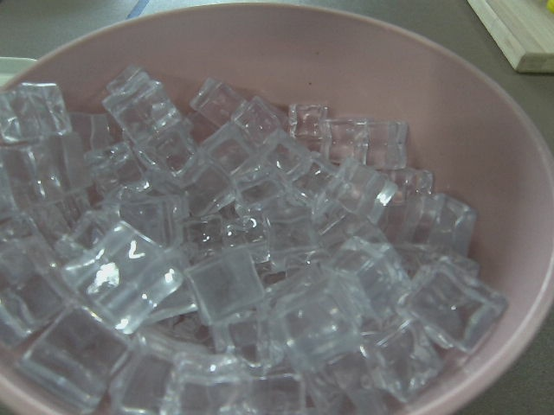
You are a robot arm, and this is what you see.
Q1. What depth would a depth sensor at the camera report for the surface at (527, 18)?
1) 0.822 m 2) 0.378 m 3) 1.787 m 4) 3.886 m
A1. 2)

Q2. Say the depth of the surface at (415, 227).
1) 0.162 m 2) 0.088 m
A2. 1)

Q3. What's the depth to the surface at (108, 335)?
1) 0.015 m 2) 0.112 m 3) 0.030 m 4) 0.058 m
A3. 2)

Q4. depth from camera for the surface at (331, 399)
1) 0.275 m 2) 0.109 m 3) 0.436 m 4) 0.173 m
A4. 2)

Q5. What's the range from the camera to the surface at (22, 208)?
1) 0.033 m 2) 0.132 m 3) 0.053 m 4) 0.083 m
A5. 2)

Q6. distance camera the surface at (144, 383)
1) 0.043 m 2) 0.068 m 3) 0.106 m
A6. 3)

